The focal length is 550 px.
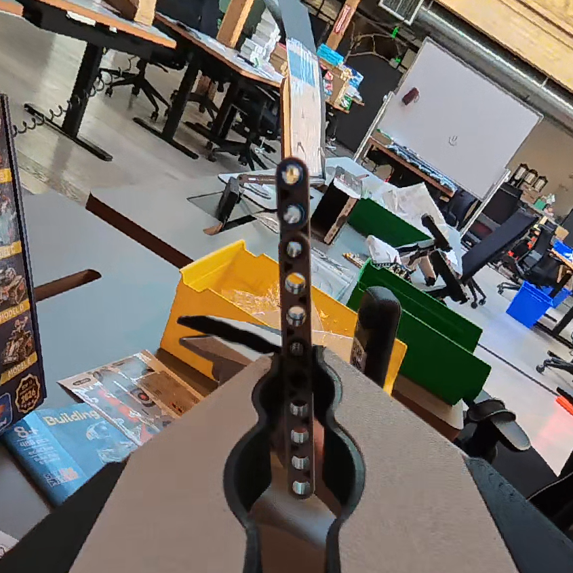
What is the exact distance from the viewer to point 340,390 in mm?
112

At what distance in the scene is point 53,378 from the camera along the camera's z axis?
513mm

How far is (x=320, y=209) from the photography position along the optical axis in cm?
154.2

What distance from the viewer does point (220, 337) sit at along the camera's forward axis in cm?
47.7

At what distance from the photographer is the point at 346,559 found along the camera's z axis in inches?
2.75

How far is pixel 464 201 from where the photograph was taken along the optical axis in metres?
4.105

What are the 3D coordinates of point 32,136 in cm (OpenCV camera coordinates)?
(-137.9, -75.2, 330.9)

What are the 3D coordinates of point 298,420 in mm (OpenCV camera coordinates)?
(4, 35, 135)

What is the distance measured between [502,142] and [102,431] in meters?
3.899

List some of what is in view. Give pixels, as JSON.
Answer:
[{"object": "yellow bin", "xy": [223, 297]}]

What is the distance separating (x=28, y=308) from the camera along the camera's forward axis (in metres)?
0.420

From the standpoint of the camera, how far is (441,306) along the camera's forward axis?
113.4 cm
